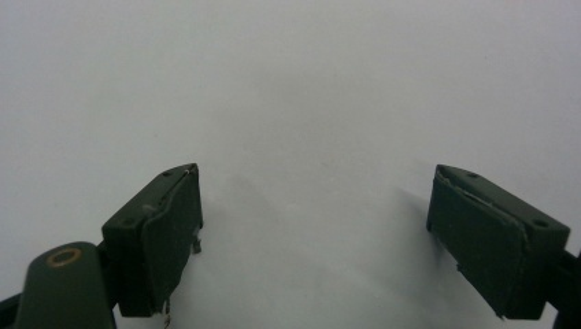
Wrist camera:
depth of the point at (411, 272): 8.8 cm.
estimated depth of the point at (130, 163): 10.2 cm.
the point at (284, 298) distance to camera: 8.5 cm.
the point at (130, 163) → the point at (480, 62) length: 15.4 cm.
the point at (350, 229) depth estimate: 9.4 cm.
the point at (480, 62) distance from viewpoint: 13.7 cm.
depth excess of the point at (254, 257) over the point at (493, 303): 2.4 cm.
